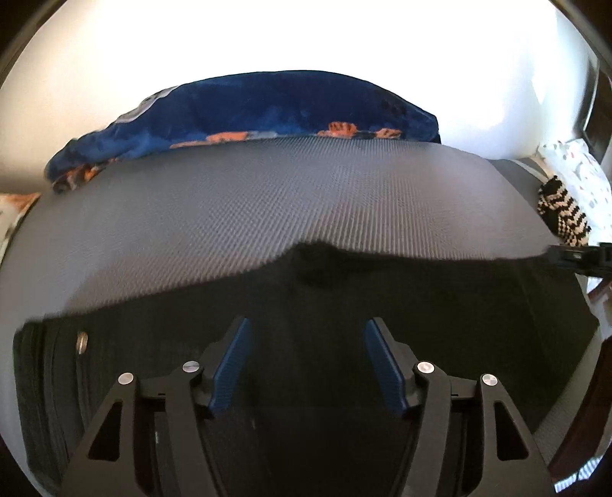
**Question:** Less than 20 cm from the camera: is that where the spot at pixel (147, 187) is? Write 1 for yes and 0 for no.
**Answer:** 0

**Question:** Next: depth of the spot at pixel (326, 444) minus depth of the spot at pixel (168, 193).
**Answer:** -14.6 cm.

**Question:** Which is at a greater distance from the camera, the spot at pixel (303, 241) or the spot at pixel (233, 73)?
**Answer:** The spot at pixel (233, 73).

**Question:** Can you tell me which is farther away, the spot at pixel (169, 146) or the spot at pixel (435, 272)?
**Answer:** The spot at pixel (169, 146).

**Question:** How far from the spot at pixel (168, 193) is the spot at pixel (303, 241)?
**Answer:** 19.4 cm.

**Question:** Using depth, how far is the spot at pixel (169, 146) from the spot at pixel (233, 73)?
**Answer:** 16.9 cm.

